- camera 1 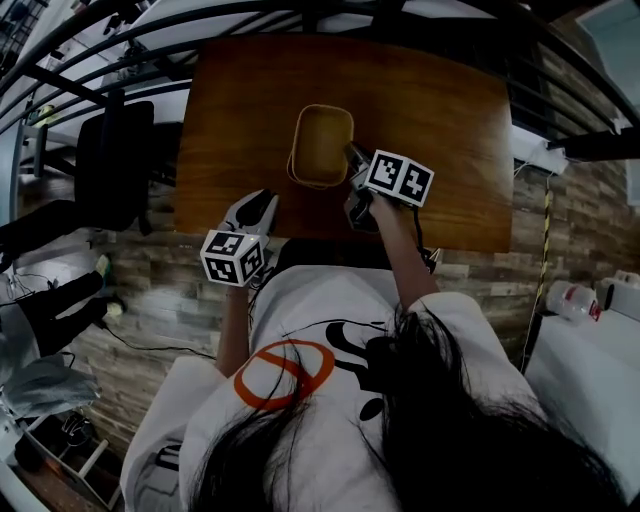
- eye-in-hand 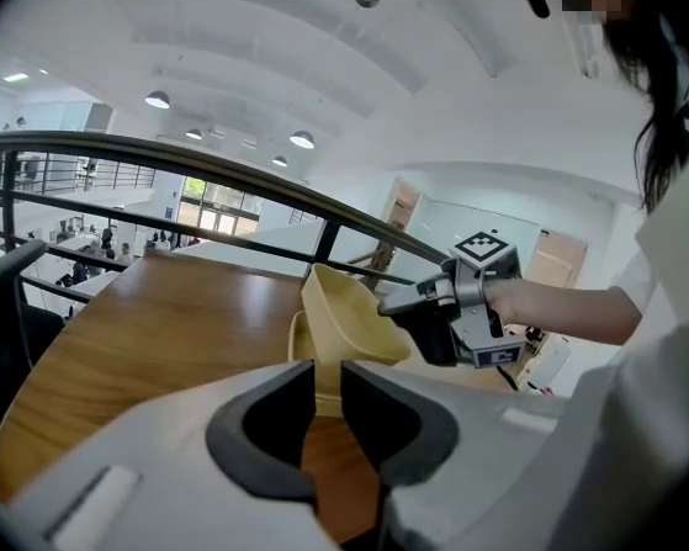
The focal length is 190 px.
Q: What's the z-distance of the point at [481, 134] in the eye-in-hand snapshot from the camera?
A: ~1.56 m
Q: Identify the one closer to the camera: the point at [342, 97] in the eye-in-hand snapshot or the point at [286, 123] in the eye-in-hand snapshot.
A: the point at [342, 97] in the eye-in-hand snapshot
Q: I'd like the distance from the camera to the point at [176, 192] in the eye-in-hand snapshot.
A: ~3.81 m
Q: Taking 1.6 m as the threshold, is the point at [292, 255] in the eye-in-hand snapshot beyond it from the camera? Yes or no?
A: no
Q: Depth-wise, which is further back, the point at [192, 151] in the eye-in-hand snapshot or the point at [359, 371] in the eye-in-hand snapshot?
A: the point at [192, 151] in the eye-in-hand snapshot
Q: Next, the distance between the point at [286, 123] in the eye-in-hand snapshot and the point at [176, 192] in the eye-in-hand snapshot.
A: ~3.66 m
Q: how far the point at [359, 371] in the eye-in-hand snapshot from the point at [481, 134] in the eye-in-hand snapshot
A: ~2.71 m
